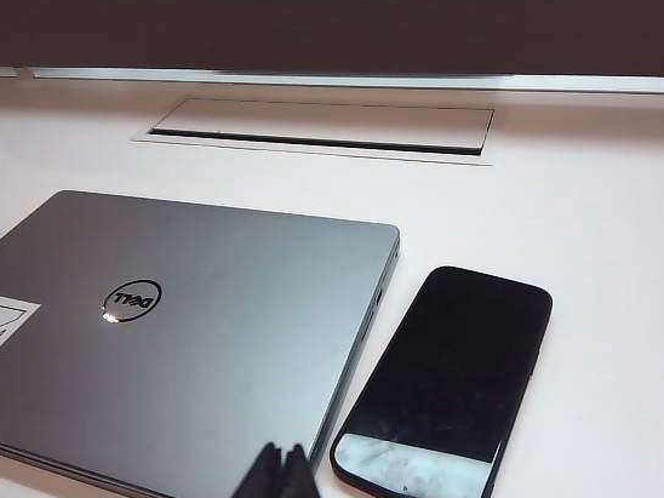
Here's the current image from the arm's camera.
How far off is the spot at [452, 127] from the spot at [110, 265]? (Unit: centimetres)
Answer: 34.4cm
How far off is the spot at [295, 84] from the spot at [230, 95]? (Unit: centimetres)
Answer: 8.0cm
How far off is the spot at [442, 274] from the spot at [101, 492]? (Unit: centimetres)
Answer: 24.1cm
Depth difference? the spot at [452, 127] vs. the spot at [110, 265]. (Unit: centimetres)
Answer: 13.8cm
Does the spot at [101, 492] fall at a range of less than 13cm from the camera? Write 1 for yes and 0 for no.
Answer: 0
Guess how far the spot at [398, 218] is from the lens. (Unit: centimetres)
Answer: 44.7cm
